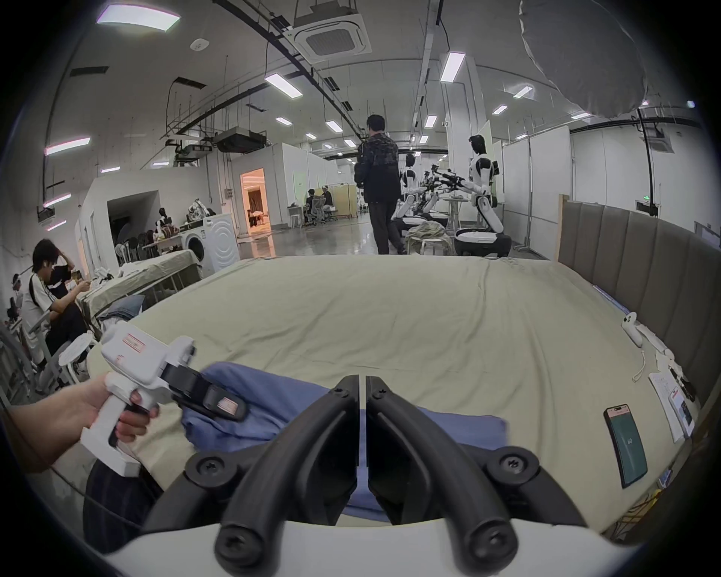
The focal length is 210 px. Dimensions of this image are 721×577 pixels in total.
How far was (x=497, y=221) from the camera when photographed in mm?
2163

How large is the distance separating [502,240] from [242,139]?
7153 mm

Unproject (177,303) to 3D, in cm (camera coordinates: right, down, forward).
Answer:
(-79.7, 6.3, 70.8)

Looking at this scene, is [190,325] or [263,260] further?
[263,260]

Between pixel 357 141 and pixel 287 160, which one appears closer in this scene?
pixel 287 160

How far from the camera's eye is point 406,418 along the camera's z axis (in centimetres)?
7.3

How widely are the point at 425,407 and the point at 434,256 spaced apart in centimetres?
86.1

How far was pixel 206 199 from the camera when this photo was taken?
5.811 meters

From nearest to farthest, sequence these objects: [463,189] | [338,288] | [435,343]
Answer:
1. [435,343]
2. [338,288]
3. [463,189]

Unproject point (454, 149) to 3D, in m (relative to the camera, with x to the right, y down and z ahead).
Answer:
(2.549, -3.750, 4.609)

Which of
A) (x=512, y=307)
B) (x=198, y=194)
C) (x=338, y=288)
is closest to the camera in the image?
(x=512, y=307)

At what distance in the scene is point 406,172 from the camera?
3341 mm

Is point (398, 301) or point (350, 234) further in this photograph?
point (350, 234)

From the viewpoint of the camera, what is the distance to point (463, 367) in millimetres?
343

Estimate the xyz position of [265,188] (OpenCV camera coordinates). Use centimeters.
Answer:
(-330.9, -352.9, 648.7)

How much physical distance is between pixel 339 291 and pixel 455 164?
5.909 metres

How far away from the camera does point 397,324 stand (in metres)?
0.495

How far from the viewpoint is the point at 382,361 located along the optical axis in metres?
0.383

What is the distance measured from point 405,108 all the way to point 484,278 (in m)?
9.025

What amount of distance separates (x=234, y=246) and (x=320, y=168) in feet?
20.508

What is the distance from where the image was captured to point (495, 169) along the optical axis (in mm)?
1891

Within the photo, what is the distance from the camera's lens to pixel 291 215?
22.329ft

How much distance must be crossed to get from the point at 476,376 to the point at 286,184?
759.8 centimetres
